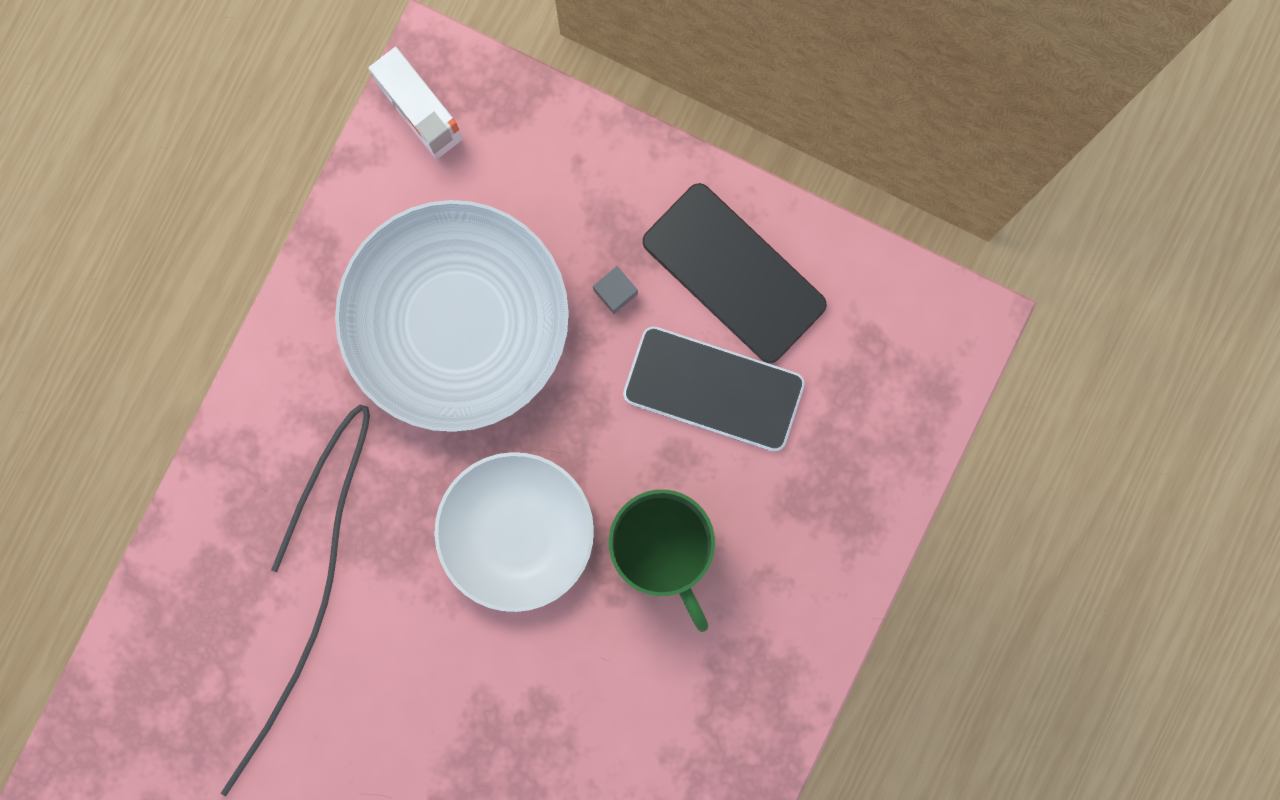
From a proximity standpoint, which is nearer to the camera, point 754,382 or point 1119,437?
point 754,382

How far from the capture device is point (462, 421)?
5.365 ft

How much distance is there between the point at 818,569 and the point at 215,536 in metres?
0.503

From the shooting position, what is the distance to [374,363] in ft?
5.425

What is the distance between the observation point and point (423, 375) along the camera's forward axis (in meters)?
1.669

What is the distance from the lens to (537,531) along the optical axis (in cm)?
165.8

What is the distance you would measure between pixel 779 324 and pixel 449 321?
0.277 meters

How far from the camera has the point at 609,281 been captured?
165.5 centimetres

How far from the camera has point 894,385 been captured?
5.489ft

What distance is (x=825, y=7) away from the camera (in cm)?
196.3

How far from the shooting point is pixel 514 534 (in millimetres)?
1658

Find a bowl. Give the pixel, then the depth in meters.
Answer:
(514, 532), 1.658 meters

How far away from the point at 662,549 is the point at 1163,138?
1209 millimetres

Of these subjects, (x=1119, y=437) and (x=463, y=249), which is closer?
(x=463, y=249)

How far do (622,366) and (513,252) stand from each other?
0.132 m

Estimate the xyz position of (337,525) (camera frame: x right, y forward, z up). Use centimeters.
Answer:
(-25.1, 165.8, -10.4)

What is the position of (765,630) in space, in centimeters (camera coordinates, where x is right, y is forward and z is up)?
(10.4, 165.4, -19.1)
